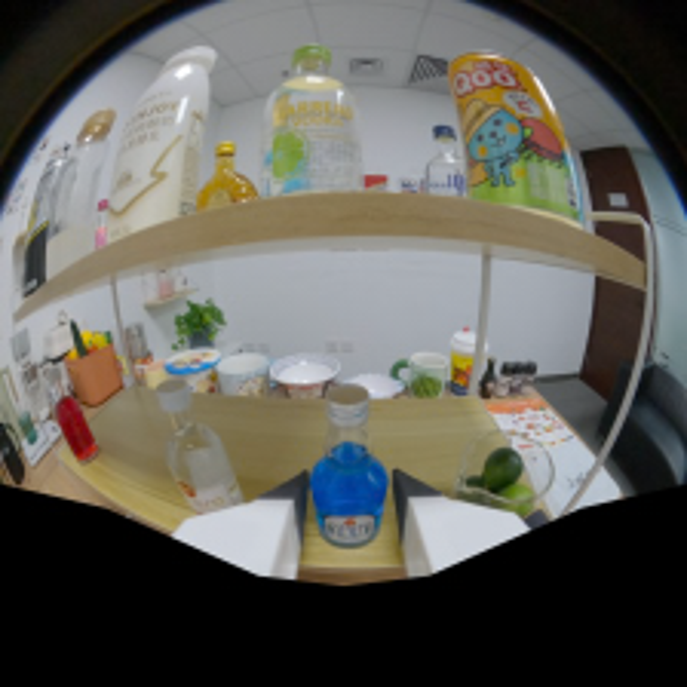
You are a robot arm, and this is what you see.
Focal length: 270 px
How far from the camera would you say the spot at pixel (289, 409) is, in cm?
about 27.7 centimetres
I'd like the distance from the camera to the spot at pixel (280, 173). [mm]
about 72 millimetres
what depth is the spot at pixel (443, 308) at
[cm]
about 188.8 centimetres
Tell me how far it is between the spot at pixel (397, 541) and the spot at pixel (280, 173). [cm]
about 19.0 centimetres
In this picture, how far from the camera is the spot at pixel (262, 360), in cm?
about 58.0 centimetres
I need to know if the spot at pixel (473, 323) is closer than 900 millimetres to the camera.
no
